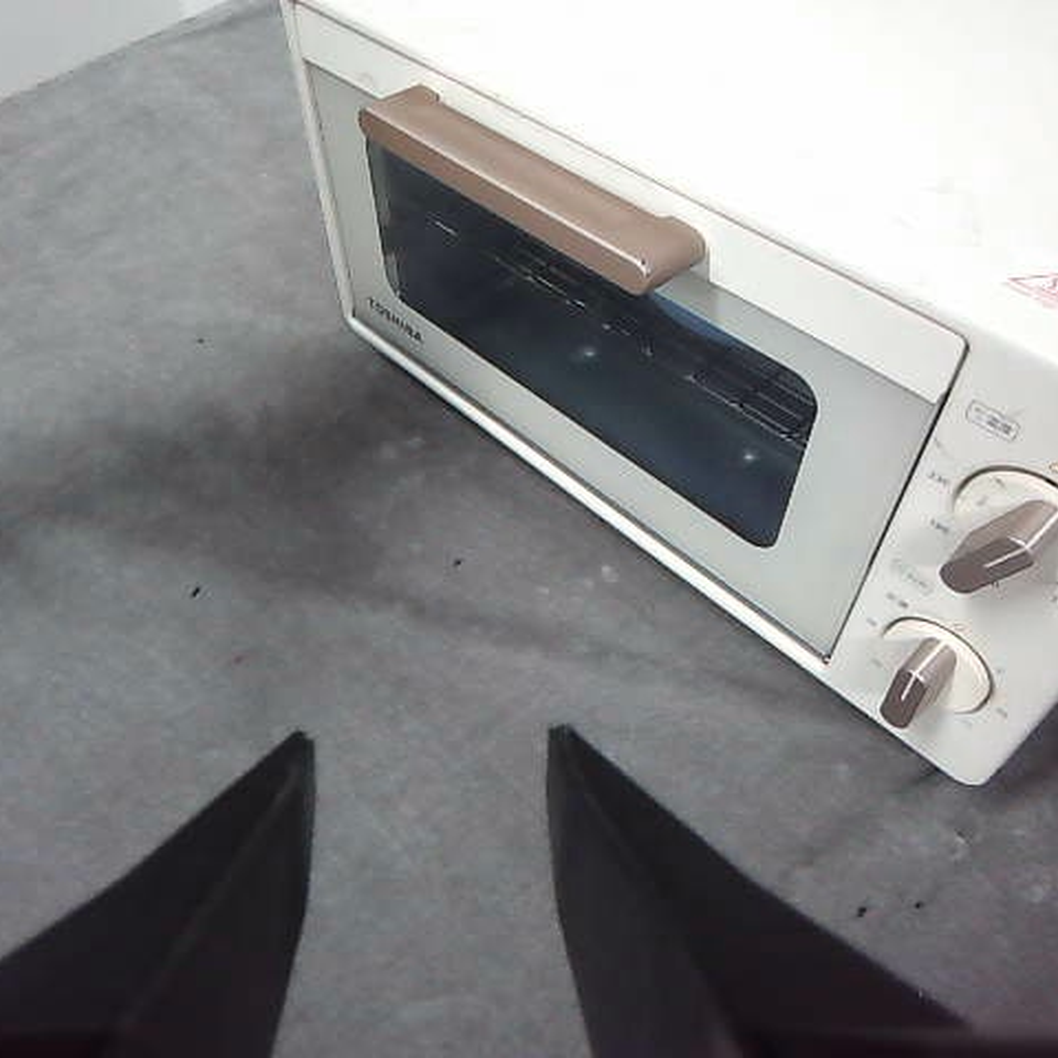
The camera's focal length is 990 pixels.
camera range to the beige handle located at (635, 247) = 29 cm
